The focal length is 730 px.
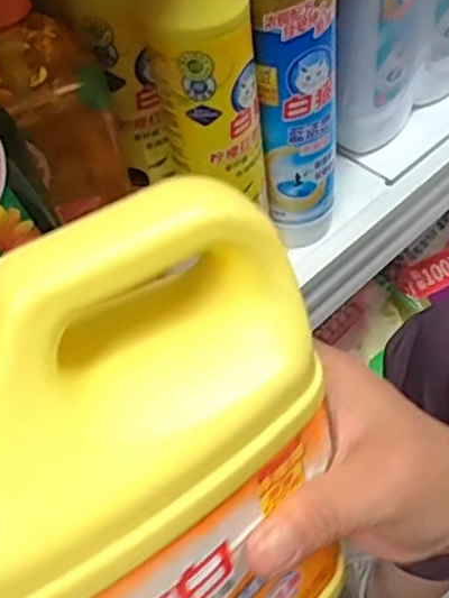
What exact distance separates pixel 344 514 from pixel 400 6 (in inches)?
15.05

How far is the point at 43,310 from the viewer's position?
0.178m

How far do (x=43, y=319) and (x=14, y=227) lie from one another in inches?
5.90

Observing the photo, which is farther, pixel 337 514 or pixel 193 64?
pixel 193 64

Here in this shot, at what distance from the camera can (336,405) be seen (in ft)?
0.880

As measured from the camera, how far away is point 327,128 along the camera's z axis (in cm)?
44.3

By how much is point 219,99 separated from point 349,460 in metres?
0.208

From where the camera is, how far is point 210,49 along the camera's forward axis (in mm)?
355

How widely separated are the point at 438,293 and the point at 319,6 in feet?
1.873

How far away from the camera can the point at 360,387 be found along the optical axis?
27.6 centimetres

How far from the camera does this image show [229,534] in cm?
22.5

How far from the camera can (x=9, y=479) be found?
18.7 cm

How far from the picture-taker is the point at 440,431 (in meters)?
0.279

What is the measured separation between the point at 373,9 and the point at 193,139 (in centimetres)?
17.4

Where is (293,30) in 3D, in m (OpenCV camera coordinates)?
(0.037, -0.143, 0.384)

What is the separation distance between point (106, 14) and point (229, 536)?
0.901ft

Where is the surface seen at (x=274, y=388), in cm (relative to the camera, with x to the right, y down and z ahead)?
(1.5, 2.5, 20.8)

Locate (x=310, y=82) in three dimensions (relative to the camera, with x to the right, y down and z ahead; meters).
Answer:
(0.050, -0.124, 0.412)

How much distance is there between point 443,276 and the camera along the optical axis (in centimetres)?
89.9
